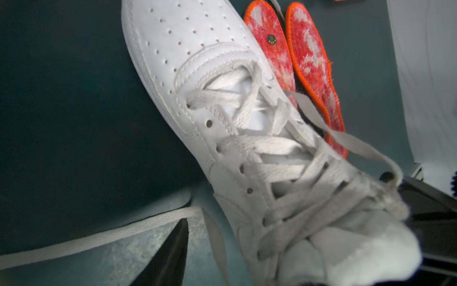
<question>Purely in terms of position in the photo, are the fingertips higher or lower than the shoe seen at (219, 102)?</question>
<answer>Lower.</answer>
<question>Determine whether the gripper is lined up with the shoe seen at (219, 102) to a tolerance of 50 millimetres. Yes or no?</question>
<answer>No.</answer>
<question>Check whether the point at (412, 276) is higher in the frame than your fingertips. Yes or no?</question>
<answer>No.</answer>
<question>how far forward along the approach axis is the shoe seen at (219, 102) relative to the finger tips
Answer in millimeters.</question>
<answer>27</answer>
